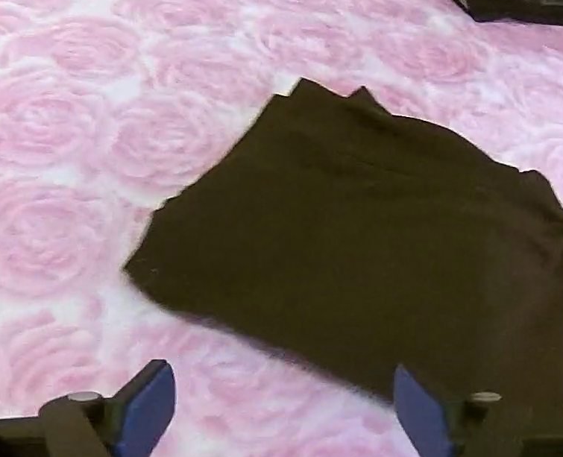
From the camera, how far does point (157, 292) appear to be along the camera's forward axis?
39.1cm

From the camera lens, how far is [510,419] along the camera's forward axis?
0.291ft

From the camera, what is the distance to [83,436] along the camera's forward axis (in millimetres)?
85

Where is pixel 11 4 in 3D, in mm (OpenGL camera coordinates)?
(-338, 284, -603)

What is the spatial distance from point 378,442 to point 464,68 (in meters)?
0.471

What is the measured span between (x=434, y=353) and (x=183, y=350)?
0.581 ft

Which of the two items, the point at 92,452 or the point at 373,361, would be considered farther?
the point at 373,361

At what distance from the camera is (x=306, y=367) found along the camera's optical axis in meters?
0.371

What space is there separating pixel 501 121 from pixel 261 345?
0.382 metres

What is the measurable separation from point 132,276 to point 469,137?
14.26 inches

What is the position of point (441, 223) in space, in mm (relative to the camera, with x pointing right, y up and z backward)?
(134, 5, -458)

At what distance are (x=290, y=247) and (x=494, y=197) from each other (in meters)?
0.195

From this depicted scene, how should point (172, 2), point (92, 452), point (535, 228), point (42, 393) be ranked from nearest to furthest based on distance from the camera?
point (92, 452) → point (42, 393) → point (535, 228) → point (172, 2)

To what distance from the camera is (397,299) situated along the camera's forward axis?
409 millimetres

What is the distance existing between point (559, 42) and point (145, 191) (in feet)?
2.127

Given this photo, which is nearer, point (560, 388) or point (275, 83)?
point (560, 388)

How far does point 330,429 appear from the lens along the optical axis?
0.345 metres

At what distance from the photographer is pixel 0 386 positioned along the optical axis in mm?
334

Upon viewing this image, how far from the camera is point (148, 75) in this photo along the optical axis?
53.8 centimetres

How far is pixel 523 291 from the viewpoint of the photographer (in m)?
0.422

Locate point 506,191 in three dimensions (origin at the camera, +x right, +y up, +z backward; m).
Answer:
(0.205, 0.036, -0.481)

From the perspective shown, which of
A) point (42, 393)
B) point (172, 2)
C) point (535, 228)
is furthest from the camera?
point (172, 2)
